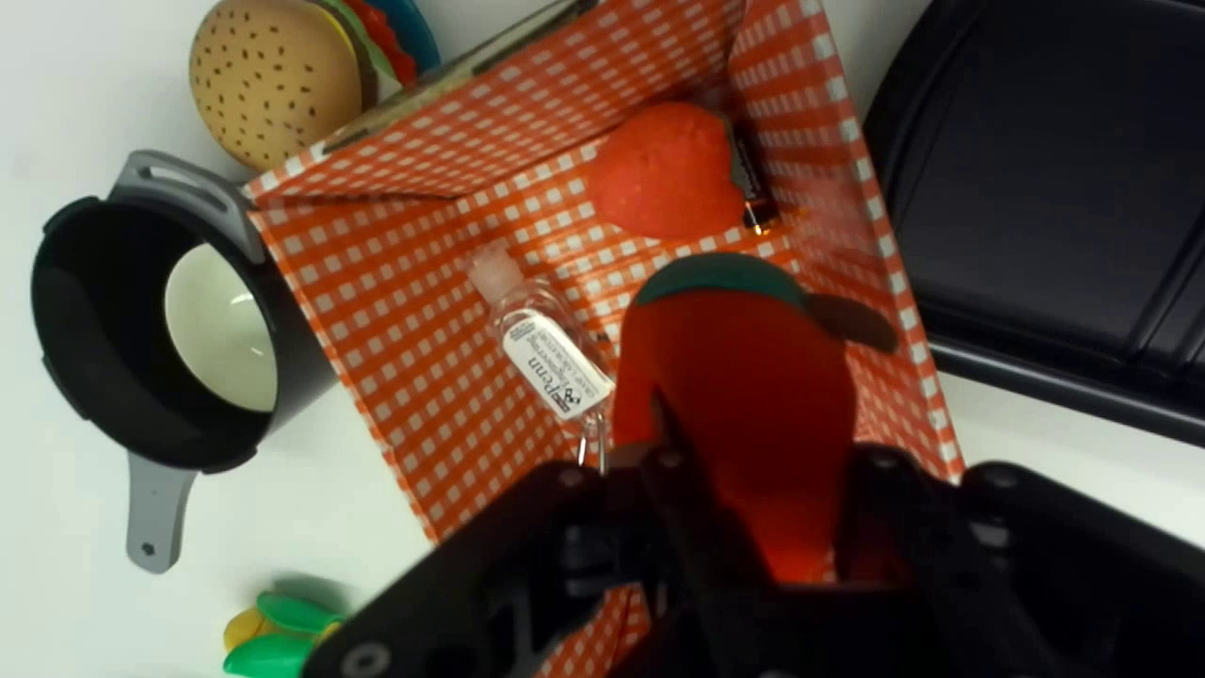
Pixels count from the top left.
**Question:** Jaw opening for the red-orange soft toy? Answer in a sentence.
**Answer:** The estimated width of the red-orange soft toy is 2.0 inches.

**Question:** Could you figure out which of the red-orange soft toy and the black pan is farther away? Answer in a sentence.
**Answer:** Seen from the camera, of the red-orange soft toy and the black pan the further one is the black pan.

